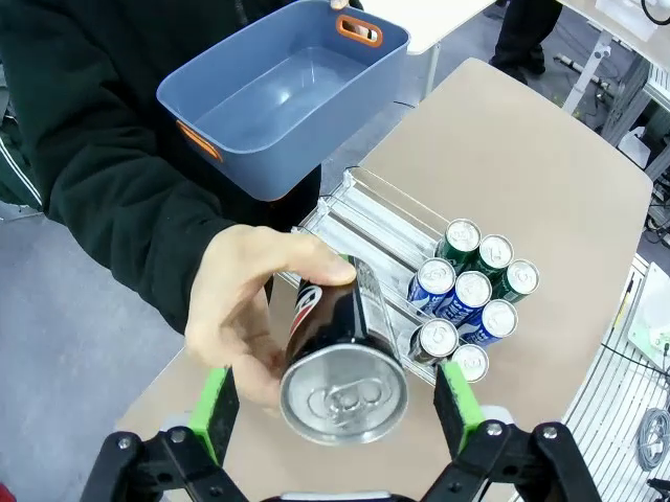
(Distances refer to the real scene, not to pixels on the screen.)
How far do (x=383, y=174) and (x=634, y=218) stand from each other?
1.976ft

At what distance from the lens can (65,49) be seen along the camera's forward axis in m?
0.309

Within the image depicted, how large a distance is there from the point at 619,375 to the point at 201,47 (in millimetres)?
1037

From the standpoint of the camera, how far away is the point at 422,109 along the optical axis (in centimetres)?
78.4

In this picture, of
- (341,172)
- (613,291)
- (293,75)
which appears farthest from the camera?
(341,172)

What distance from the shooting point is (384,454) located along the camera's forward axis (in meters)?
0.530

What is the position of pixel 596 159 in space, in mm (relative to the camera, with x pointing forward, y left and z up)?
(729, -620, 226)

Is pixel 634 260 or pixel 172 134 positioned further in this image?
pixel 634 260

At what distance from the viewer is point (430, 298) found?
0.505 meters

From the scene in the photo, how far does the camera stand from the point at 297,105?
48.8 cm

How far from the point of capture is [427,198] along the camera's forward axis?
0.696 m

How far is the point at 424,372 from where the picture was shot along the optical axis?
0.556 meters

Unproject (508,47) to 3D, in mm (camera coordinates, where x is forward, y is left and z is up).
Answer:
(1834, -1018, 1224)

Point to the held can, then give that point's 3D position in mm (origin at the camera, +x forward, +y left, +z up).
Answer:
[337, 361], at (172, -1, -51)

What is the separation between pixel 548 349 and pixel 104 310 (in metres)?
1.772

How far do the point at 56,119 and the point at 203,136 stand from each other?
0.617ft

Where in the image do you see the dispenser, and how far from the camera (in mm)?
(387, 263), 646 mm

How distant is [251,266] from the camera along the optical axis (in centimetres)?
22.4
